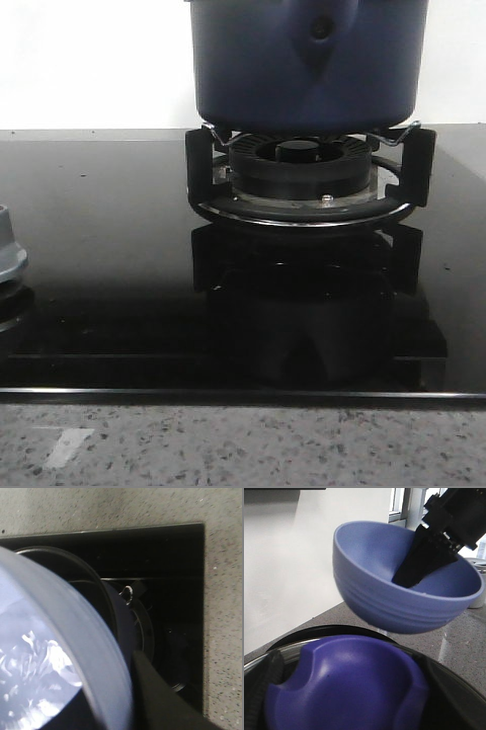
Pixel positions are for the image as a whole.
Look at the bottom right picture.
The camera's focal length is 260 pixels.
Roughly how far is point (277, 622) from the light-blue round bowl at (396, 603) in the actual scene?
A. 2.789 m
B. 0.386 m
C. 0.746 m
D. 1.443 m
B
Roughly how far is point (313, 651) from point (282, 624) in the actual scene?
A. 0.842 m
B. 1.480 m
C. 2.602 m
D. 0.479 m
D
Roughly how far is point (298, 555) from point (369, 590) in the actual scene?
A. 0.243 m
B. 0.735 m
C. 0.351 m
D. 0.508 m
C
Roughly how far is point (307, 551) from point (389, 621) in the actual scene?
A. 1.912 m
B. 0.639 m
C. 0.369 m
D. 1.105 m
C
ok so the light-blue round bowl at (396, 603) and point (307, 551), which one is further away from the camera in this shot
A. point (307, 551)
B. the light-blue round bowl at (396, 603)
A
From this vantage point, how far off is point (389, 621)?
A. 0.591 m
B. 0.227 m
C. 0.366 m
B
